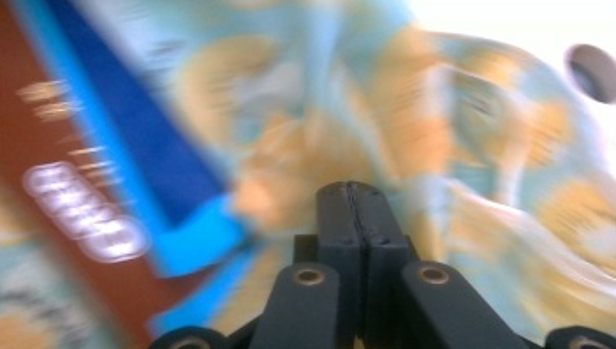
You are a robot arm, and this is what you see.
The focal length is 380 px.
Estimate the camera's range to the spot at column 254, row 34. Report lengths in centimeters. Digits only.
16.4
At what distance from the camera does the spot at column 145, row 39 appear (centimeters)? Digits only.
17.0
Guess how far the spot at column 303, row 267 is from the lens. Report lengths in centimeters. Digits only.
7.3
